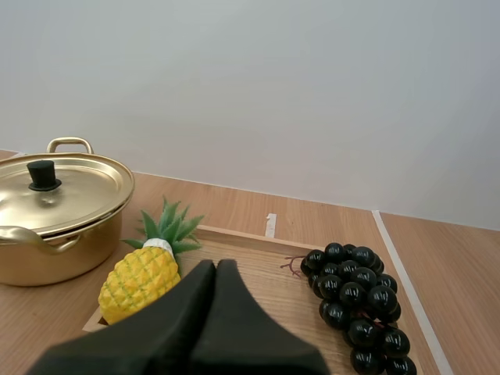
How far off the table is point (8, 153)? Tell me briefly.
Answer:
Its height is 0.0 in.
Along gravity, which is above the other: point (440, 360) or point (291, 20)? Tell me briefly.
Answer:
It's point (291, 20).
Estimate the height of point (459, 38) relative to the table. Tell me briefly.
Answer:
It's 10.1 in up.
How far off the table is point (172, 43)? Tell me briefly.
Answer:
Its height is 8.2 in.
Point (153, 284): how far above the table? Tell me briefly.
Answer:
Its height is 2.5 in.
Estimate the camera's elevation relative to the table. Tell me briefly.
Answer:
It's 9.5 in up.
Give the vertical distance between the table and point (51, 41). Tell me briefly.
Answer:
Its height is 7.5 in.
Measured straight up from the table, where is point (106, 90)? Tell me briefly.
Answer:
It's 5.2 in up.
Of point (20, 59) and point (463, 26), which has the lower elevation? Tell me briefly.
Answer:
Point (20, 59) is lower.
